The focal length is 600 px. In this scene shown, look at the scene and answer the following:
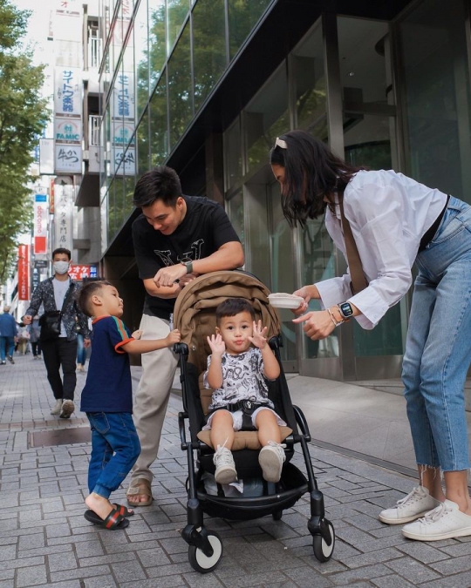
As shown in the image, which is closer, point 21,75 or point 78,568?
point 78,568

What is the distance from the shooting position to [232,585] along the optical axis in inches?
95.9

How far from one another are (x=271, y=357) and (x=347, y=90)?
241 inches

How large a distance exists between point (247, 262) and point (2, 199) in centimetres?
1261

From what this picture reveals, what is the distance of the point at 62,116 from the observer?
26.4m

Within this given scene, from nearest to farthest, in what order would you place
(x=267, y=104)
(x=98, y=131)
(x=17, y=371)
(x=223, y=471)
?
(x=223, y=471)
(x=267, y=104)
(x=17, y=371)
(x=98, y=131)

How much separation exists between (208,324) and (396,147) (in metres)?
5.68

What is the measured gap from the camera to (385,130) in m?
8.21

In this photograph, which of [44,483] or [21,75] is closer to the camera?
[44,483]

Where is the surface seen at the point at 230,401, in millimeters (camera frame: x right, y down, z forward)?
(-25, 555, 3092)

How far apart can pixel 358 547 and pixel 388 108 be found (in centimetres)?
667

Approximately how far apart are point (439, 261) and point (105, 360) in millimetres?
1889

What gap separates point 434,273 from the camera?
2.95 meters

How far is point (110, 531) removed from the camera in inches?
125

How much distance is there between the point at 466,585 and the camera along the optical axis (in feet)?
7.61

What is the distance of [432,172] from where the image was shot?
762cm

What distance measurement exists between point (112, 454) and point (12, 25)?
15322mm

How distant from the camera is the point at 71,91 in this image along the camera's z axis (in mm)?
27312

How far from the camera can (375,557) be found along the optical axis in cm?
266

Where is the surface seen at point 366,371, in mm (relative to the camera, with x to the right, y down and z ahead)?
(1666, 985, 7590)

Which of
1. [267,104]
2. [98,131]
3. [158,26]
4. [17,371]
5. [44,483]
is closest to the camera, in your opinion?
[44,483]

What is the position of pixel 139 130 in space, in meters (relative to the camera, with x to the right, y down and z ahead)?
(-2.65, -4.51, 16.44)
